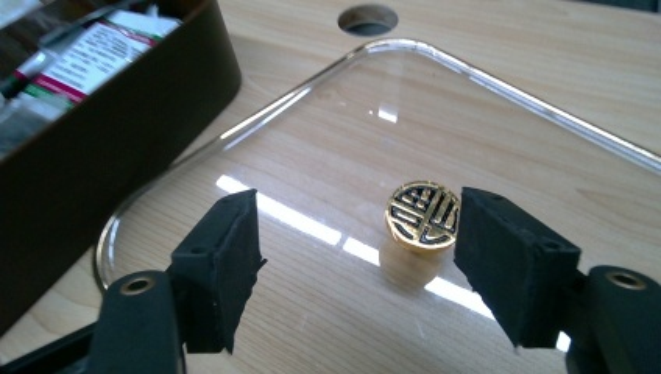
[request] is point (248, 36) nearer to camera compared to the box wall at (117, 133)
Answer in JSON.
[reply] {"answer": false}
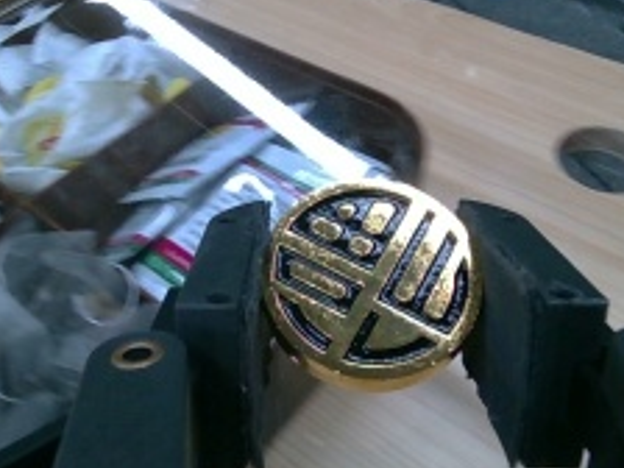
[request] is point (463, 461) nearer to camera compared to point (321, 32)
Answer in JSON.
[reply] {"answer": true}
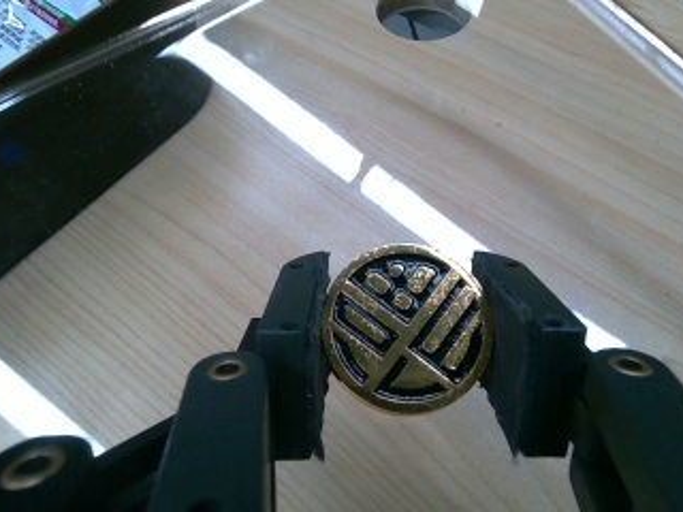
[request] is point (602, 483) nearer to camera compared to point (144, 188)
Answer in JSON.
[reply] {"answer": true}
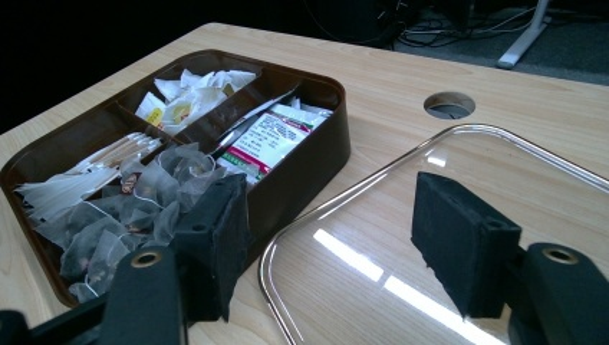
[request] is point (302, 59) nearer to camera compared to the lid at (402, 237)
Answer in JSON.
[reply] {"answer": false}
